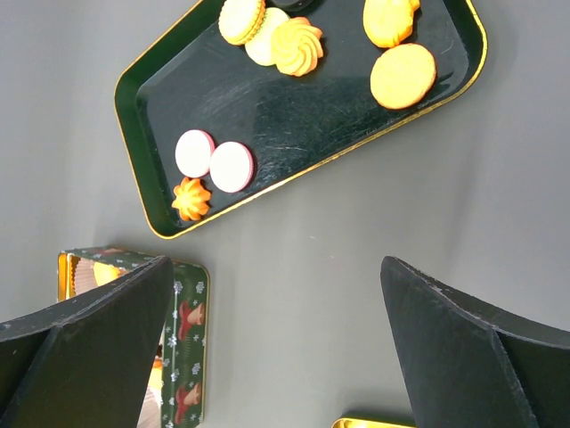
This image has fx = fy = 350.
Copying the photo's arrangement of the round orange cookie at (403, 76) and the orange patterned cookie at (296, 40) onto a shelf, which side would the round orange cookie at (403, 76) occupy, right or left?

Right

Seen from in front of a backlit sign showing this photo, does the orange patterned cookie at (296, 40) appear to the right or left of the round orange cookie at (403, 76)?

Left

